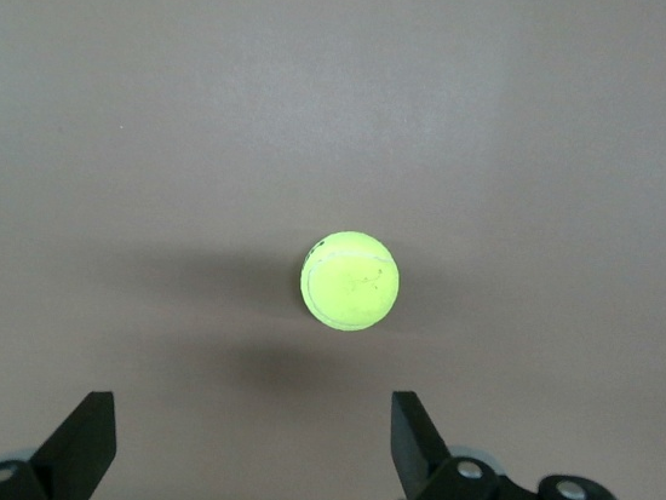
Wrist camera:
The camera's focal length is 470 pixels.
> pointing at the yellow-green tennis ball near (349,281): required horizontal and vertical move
Jog 2.0 inches right and 0.5 inches up.
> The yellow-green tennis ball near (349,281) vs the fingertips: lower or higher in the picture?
In the picture, the yellow-green tennis ball near (349,281) appears higher than the fingertips.
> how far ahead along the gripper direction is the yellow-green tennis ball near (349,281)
Approximately 5.4 inches.
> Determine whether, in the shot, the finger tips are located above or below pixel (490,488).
In the shot, the finger tips are above pixel (490,488).
